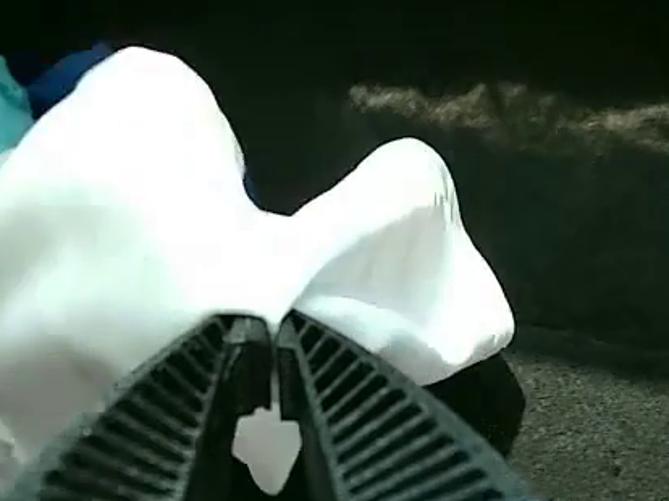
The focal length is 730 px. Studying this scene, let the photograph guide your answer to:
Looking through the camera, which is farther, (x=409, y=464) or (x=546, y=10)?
(x=546, y=10)

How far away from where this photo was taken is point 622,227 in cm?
33.8

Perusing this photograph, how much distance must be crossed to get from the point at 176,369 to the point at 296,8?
0.928 ft

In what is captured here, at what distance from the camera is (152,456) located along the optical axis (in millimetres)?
96

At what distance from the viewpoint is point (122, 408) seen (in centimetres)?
10.5

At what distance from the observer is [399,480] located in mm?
91

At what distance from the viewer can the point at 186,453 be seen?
0.321 ft

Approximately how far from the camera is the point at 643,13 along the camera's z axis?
34.9cm

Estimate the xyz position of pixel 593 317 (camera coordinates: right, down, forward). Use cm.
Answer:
(11.7, 3.0, 33.5)

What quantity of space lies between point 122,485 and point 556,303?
0.910ft

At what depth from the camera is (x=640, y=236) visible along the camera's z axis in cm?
33.7

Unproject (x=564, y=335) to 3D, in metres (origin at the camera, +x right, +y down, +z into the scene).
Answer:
(0.104, 0.038, 0.334)

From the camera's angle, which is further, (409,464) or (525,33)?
(525,33)

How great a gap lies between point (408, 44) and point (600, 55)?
0.301 ft

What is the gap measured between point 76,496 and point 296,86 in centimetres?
29.5

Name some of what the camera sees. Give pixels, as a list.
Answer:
- white shirt (159,233)

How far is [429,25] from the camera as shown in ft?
1.177
